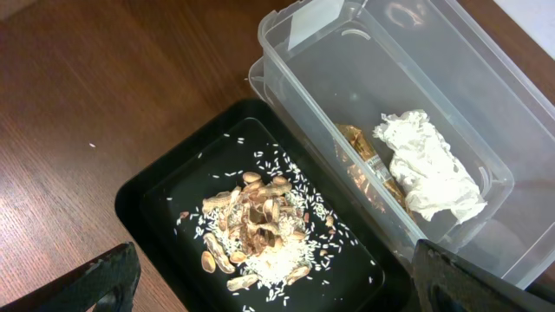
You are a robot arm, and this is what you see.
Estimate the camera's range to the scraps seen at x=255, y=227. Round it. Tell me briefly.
The camera sees the scraps seen at x=255, y=227 at a depth of 30 cm.
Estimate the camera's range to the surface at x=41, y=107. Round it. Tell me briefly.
The camera sees the surface at x=41, y=107 at a depth of 32 cm.
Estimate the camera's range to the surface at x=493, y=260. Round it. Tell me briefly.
The camera sees the surface at x=493, y=260 at a depth of 28 cm.
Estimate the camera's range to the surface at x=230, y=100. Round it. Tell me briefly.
The camera sees the surface at x=230, y=100 at a depth of 34 cm.
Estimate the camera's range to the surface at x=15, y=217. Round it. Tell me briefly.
The camera sees the surface at x=15, y=217 at a depth of 29 cm.
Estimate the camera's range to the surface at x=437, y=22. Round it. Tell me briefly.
The camera sees the surface at x=437, y=22 at a depth of 31 cm.
